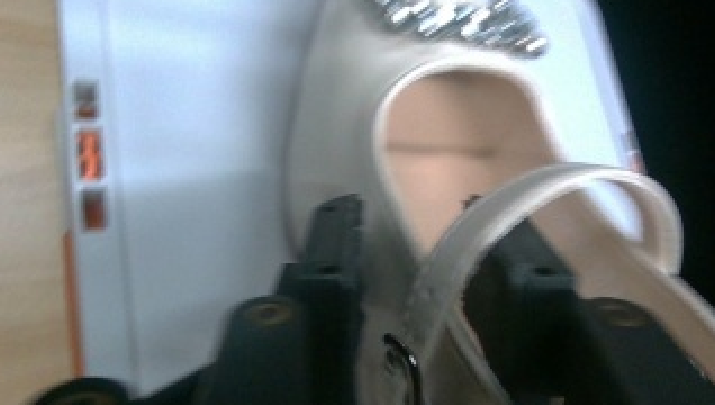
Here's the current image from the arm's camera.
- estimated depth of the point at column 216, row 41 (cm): 14.3
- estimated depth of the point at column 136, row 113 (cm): 12.4
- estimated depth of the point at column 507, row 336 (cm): 7.7
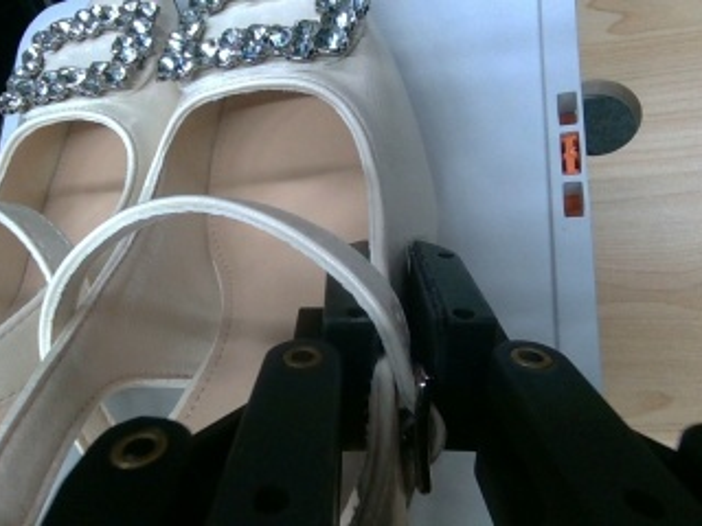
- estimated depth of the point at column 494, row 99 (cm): 14.5
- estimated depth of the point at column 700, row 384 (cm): 25.2
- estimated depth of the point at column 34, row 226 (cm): 9.7
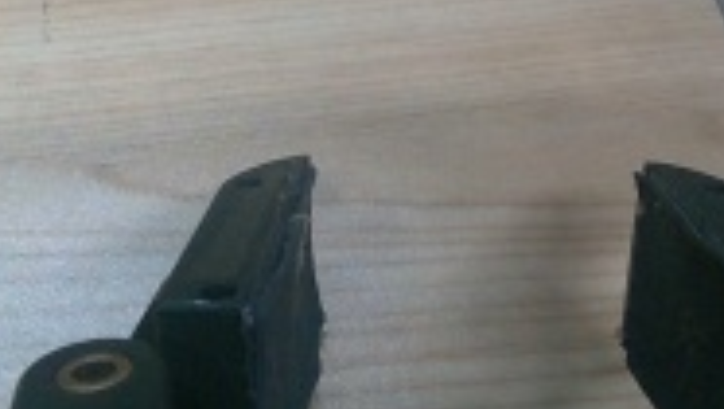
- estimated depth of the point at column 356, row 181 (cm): 12.1
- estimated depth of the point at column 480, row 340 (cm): 11.2
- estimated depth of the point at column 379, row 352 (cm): 11.0
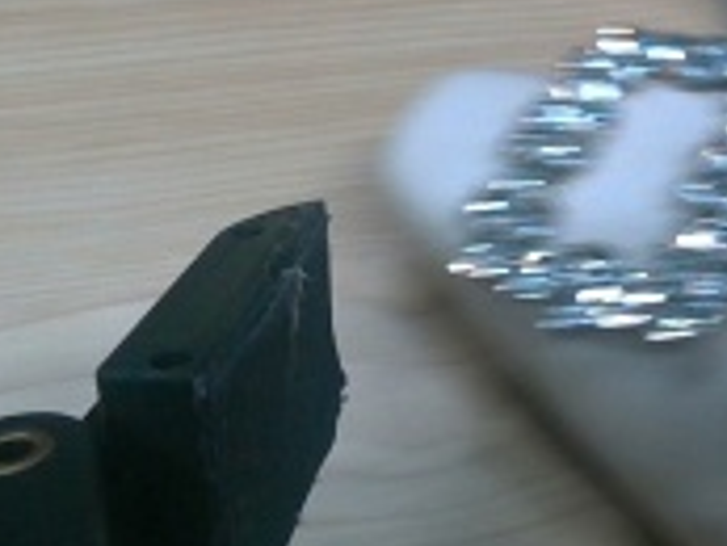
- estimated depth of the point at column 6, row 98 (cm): 20.0
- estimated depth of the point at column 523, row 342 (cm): 14.4
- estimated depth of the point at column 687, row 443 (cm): 12.8
